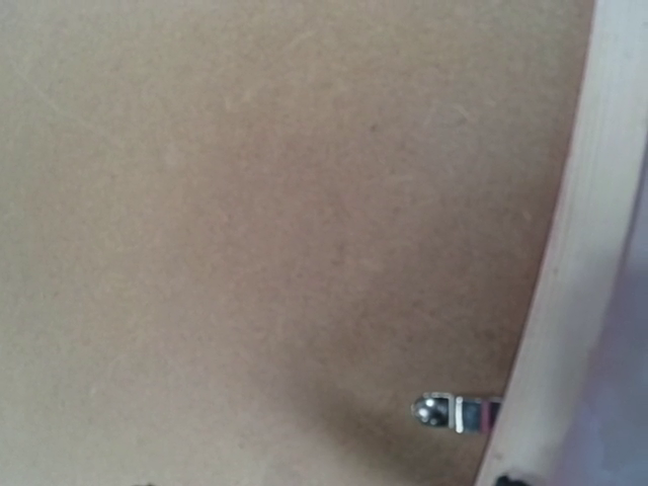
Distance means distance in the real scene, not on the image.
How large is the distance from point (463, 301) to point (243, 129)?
68 mm

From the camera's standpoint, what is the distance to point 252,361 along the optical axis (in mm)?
127

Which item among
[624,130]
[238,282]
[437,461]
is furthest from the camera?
[238,282]

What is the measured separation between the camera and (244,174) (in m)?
0.128

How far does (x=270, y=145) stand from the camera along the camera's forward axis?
12.5 centimetres

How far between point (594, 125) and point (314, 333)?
0.076 metres

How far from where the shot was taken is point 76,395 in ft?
0.505

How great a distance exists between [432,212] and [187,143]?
0.068m

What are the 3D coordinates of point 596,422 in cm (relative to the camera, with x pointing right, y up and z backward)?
(5.6, -3.6, -9.3)

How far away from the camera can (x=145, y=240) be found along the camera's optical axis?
0.462 feet

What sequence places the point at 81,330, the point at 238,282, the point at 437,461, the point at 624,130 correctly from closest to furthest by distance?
the point at 624,130
the point at 437,461
the point at 238,282
the point at 81,330

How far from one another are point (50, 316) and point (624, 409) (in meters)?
0.165

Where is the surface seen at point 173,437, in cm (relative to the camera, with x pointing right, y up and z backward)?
(-4.1, -5.5, -13.8)

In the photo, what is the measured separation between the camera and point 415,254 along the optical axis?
11.1cm

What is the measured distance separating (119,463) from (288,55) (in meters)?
0.129

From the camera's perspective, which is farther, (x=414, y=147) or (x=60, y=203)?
(x=60, y=203)

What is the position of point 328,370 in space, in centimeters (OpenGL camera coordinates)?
(0.2, -3.0, -11.9)

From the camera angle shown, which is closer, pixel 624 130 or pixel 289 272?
pixel 624 130

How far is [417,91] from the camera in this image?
11.0 centimetres

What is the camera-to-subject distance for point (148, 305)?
141mm

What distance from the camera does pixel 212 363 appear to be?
13.2cm

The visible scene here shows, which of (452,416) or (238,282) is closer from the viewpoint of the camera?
(452,416)
